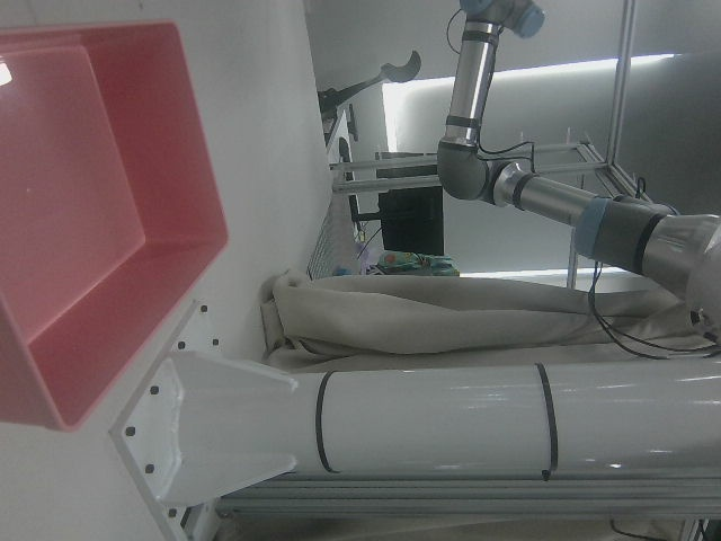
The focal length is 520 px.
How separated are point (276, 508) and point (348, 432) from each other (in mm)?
257

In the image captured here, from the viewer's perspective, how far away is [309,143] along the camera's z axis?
4.953ft

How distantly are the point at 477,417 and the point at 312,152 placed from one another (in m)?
1.129

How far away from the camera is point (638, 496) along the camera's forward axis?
688mm

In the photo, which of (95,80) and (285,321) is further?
(285,321)

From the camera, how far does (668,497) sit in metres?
0.677

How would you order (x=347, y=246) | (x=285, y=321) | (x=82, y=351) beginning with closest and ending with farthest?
(x=82, y=351) → (x=285, y=321) → (x=347, y=246)

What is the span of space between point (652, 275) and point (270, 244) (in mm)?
726

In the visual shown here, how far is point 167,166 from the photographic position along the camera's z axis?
22.77 inches

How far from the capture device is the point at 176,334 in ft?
2.190

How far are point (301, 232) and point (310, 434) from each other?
0.809 metres

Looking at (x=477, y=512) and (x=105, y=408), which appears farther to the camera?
(x=477, y=512)

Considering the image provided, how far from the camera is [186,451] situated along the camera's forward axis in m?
0.632

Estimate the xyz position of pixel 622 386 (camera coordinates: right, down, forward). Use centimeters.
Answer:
(29.1, 13.2, 58.3)

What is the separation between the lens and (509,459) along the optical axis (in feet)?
1.941

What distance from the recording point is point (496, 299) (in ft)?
3.429

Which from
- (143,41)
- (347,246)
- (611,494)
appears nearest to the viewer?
(143,41)

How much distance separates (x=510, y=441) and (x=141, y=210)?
497mm

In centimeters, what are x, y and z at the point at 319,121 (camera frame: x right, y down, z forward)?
(-14.1, -47.3, 167.1)

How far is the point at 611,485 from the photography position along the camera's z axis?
68.5cm

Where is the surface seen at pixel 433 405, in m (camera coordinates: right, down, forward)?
(0.081, 0.158, 0.600)

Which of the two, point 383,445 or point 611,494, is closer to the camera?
point 383,445

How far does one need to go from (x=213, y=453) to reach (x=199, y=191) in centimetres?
31.3
